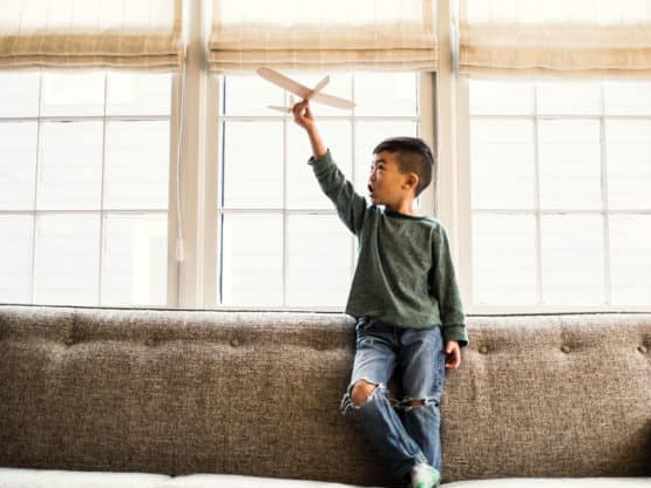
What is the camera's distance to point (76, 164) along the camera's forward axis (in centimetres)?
314

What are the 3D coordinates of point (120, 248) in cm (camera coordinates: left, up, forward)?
(78, -2, 309)

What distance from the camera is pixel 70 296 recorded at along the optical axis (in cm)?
308

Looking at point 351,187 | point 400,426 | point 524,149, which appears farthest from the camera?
point 524,149

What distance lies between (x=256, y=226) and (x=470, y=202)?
81 cm

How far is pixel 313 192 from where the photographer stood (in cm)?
309

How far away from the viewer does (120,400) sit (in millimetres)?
2414

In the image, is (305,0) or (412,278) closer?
(412,278)

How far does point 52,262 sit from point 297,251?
0.94 m

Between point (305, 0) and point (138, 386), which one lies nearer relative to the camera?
point (138, 386)

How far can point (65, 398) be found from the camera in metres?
2.43

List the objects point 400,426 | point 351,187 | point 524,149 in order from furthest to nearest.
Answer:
1. point 524,149
2. point 351,187
3. point 400,426

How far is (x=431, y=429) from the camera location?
2.29 metres

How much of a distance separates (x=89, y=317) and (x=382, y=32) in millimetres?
1464

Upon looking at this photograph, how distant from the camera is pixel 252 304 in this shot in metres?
3.06

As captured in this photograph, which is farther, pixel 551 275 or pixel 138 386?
pixel 551 275

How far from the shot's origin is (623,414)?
7.83 feet

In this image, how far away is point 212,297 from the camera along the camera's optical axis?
302 centimetres

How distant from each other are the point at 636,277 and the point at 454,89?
981 millimetres

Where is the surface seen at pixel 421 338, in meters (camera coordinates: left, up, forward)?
(-0.28, -0.28, 2.41)

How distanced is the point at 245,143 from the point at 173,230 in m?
0.44

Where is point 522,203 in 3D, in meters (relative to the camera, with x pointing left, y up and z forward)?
(-0.75, 0.15, 3.09)

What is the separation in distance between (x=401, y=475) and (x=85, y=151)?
1.78m
